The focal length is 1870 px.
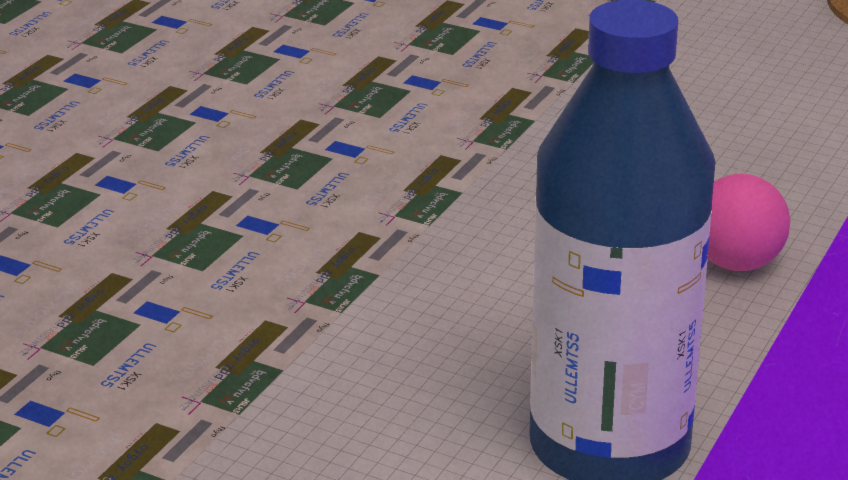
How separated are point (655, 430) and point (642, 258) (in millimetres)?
78

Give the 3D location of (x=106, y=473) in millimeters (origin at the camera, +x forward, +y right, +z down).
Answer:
(2139, -364, 267)

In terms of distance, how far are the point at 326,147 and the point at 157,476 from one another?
78.2 centimetres

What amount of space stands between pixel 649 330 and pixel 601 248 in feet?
0.127

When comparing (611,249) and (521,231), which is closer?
(611,249)

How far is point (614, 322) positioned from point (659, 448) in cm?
6.3

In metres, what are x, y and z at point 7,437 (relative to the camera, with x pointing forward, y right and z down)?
(2.197, -0.490, 0.232)

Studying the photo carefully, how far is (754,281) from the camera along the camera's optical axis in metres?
0.820

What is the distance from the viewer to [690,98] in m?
0.965

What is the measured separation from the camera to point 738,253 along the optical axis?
804 millimetres

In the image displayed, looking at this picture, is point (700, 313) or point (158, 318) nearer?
point (700, 313)

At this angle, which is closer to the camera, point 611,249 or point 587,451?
point 611,249

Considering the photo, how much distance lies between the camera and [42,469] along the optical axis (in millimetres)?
2146

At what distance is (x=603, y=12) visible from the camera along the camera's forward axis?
63.6 cm

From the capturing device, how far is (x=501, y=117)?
285.6 centimetres

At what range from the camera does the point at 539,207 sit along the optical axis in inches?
26.13

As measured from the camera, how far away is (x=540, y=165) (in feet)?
2.153
